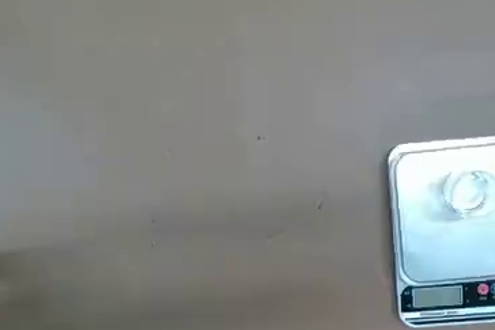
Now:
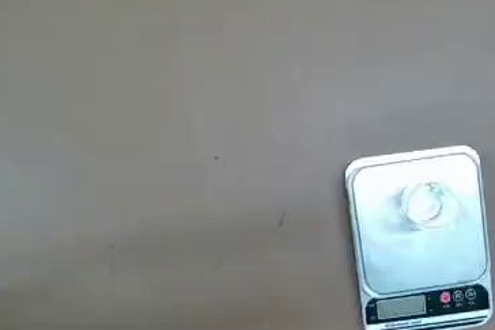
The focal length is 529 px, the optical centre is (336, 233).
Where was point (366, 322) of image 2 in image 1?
[401, 310]
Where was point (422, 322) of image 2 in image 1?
[458, 313]
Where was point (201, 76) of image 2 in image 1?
[248, 54]
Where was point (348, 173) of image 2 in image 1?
[391, 158]
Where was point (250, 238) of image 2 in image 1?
[289, 219]
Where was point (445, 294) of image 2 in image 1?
[483, 285]
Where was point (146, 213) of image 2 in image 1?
[187, 190]
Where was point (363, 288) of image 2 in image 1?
[400, 276]
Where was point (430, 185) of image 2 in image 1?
[475, 174]
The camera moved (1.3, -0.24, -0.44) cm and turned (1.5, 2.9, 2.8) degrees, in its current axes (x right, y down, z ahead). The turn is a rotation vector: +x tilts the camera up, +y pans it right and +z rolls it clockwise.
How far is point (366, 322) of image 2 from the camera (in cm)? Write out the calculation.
In image 1: (401, 310)
Lens distortion: small
Corrected for the turn = (401, 310) rotated by (-1.5, -2.9, -2.8) degrees = (378, 321)
Parallax in x = 378 - 366 = 12 px
Pixels from centre = 378 - 336 = 42 px
Depth = (focal length * move right - pixels from centre * move ahead) / parallax = (529 * 1.3 - 42 * (-0.44)) / 12 = (687.7 - (-18.48)) / 12 = 706.18 / 12 = 58.8 cm
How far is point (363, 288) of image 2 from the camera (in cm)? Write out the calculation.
In image 1: (400, 276)
Lens distortion: small
Corrected for the turn = (400, 276) rotated by (-1.5, -2.9, -2.8) degrees = (375, 287)
Parallax in x = 375 - 363 = 12 px
Pixels from centre = 375 - 336 = 39 px
Depth = (focal length * move right - pixels from centre * move ahead) / parallax = (529 * 1.3 - 39 * (-0.44)) / 12 = (687.7 - (-17.16)) / 12 = 704.86 / 12 = 58.7 cm
